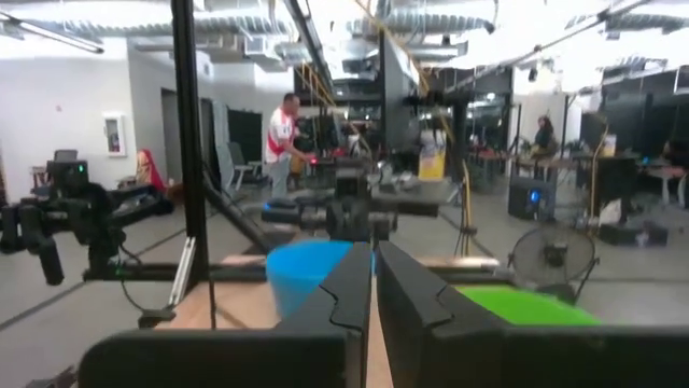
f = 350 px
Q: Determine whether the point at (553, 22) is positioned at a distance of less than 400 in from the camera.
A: yep
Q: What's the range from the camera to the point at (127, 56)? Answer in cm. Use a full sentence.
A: The z-distance from the camera to the point at (127, 56) is 522.5 cm.
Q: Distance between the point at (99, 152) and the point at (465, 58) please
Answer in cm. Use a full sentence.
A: The distance separating the point at (99, 152) and the point at (465, 58) is roughly 583.3 cm.
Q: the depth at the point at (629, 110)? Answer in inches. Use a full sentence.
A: The camera sees the point at (629, 110) at a depth of 170.7 in.
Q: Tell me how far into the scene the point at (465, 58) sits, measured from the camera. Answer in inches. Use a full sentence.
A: The camera sees the point at (465, 58) at a depth of 212.0 in.
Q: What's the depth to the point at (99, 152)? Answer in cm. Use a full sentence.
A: The z-distance from the camera to the point at (99, 152) is 532.6 cm.
